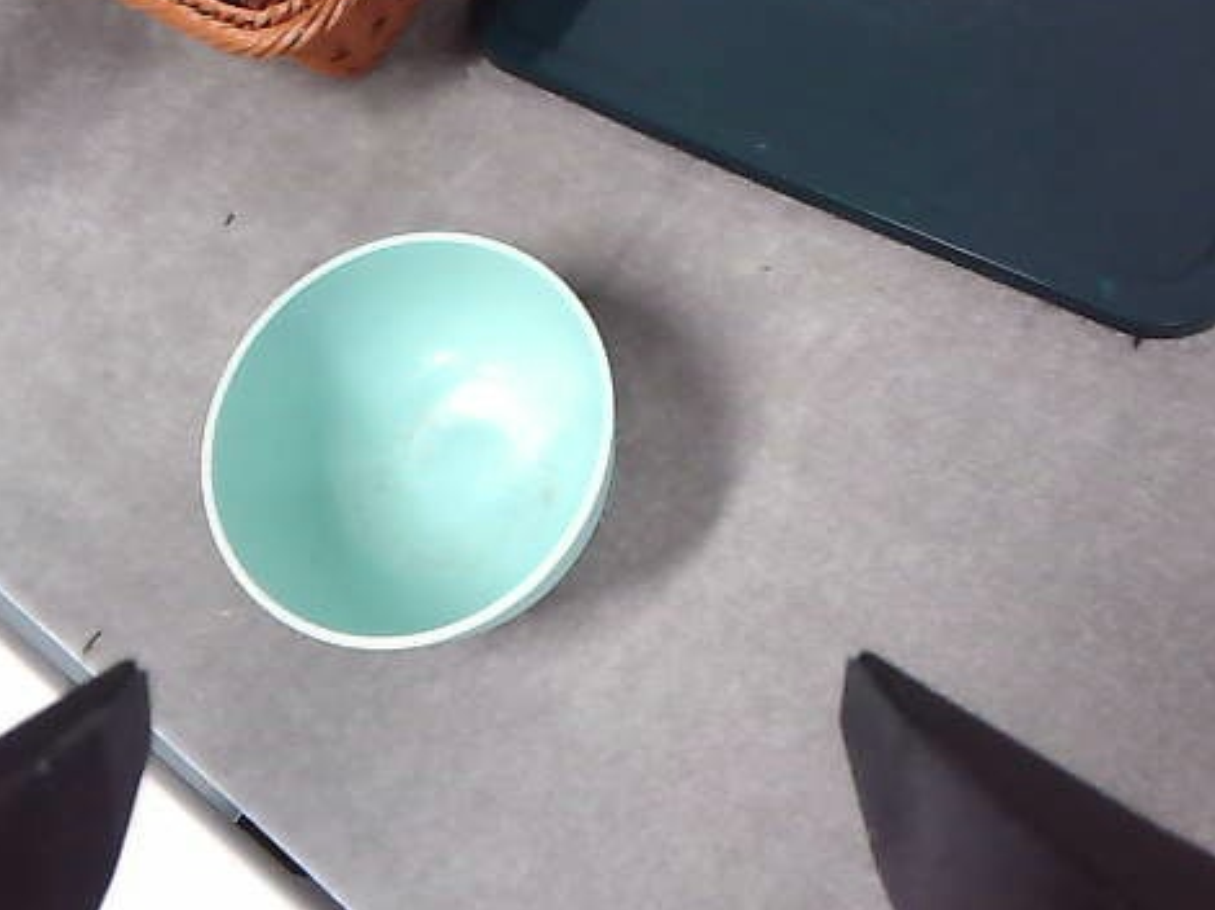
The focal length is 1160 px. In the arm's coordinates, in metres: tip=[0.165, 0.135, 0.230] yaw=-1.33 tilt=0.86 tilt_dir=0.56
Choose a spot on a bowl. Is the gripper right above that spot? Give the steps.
Bowl: at (412, 433)
Spot straight below the gripper: (768, 856)
Error right in the picture ≈ -0.100 m
Error up in the picture ≈ 0.128 m
Picture right, in the arm's axes = (cos(yaw), sin(yaw)) = (cos(-1.33), sin(-1.33)) = (0.238, -0.971)
Picture up, in the arm's axes = (-sin(yaw), cos(yaw)) = (0.971, 0.238)
Move = error right * picture right + error up * picture up = -0.100 * (0.238, -0.971) + 0.128 * (0.971, 0.238) = (0.100, 0.128) m
Goal = tip + move = (0.165, 0.135) + (0.100, 0.128) = (0.265, 0.263) m
Distance to move = sqrt(0.100^2 + 0.128^2) = 0.162 m
Lined up (within 0.02 m)? 0.162 >= 0.02, so no
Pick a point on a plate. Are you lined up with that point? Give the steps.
Plate: at (916, 32)
Spot straight below the gripper: (768, 856)
Error right in the picture ≈ 0.069 m
Error up in the picture ≈ 0.244 m
Picture right, in the arm's axes = (cos(yaw), sin(yaw)) = (cos(-1.33), sin(-1.33)) = (0.238, -0.971)
Picture up, in the arm's axes = (-sin(yaw), cos(yaw)) = (0.971, 0.238)
Move = error right * picture right + error up * picture up = 0.069 * (0.238, -0.971) + 0.244 * (0.971, 0.238) = (0.253, -0.009) m
Goal = tip + move = (0.165, 0.135) + (0.253, -0.009) = (0.418, 0.126) m
Distance to move = sqrt(0.253^2 + (-0.009)^2) = 0.253 m
Lined up (within 0.02 m)? 0.253 >= 0.02, so no
